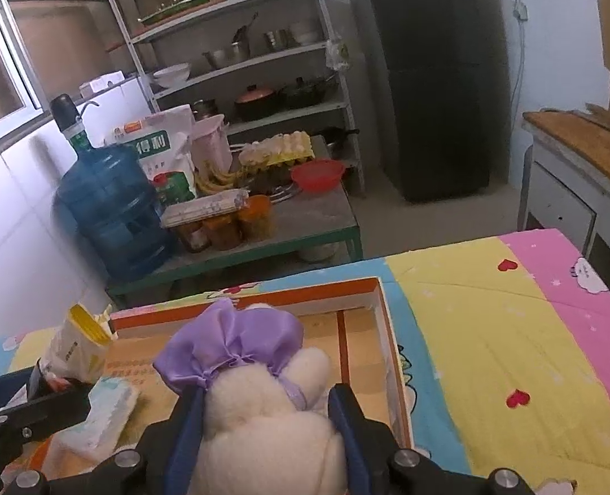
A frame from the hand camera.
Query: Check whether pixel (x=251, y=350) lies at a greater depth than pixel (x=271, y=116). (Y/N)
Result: N
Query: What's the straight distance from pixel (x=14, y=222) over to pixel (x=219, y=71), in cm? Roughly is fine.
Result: 130 cm
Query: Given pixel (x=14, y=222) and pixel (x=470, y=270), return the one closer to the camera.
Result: pixel (x=470, y=270)
